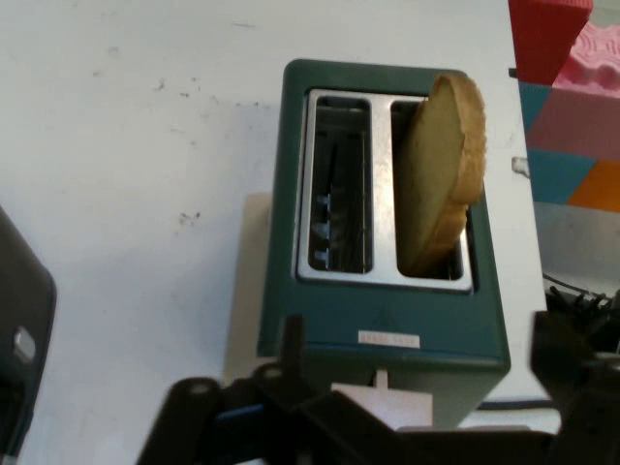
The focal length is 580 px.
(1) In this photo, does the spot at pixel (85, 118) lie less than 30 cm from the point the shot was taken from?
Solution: no
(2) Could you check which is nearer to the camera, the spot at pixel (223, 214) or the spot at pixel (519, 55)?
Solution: The spot at pixel (223, 214) is the nearer one.
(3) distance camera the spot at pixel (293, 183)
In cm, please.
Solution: Maybe 34.0 cm.
